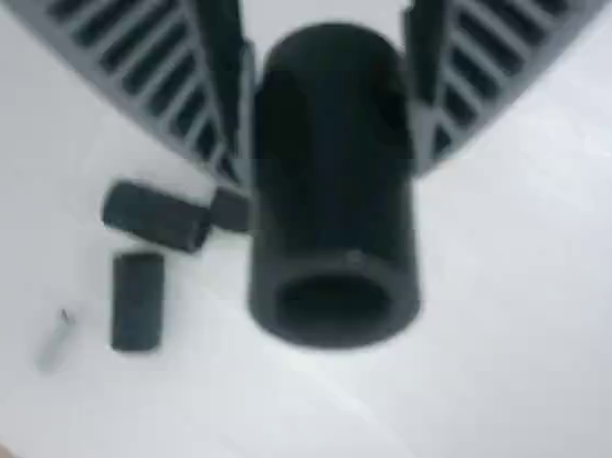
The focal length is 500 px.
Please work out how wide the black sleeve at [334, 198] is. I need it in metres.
Best guess: 0.036 m.

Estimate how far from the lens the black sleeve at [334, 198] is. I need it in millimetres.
About 103 mm from the camera.

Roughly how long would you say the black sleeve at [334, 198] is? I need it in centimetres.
That's around 7.8 cm.

